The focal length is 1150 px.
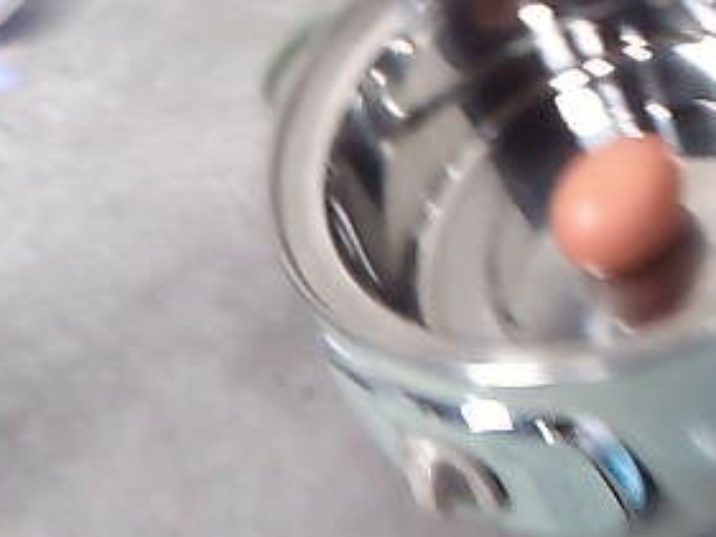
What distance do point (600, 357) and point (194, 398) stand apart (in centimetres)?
29.0

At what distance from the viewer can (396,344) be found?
1.149 feet

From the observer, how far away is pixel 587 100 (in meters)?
0.480

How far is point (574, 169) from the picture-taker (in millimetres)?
422

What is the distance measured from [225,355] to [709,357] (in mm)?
310

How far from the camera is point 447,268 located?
456 mm

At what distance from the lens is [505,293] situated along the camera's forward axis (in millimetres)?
464

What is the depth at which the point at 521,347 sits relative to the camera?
0.332 m

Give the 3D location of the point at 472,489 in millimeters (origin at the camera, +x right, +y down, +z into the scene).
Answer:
(36, 70, 362)

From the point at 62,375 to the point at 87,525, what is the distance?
100mm

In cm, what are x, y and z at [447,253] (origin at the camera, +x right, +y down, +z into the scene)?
(3.6, -0.6, 46.0)

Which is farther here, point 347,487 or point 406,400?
point 347,487

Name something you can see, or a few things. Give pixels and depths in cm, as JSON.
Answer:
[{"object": "brown egg", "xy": [617, 212], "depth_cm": 40.7}]

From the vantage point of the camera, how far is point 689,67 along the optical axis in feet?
1.520

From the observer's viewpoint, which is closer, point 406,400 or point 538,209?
point 406,400

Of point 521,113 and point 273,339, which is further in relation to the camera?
point 273,339

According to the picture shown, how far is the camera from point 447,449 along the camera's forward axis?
14.06 inches

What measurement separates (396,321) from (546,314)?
11.9 cm
